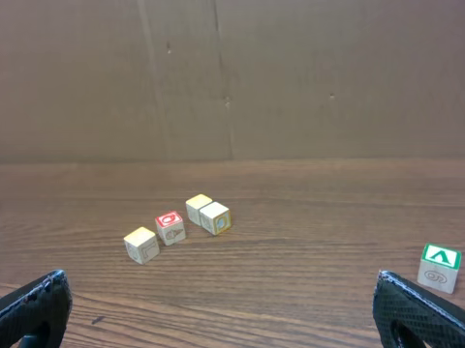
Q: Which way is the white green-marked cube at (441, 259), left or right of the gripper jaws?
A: Looks like right.
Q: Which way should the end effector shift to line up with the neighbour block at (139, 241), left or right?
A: I'm going with left.
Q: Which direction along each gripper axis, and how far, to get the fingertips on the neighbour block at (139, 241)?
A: It's 99mm left, 163mm down and 240mm forward.
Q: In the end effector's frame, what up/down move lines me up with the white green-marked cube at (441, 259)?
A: It's 122mm down in the gripper's frame.
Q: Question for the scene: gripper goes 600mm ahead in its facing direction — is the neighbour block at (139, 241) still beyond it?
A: no
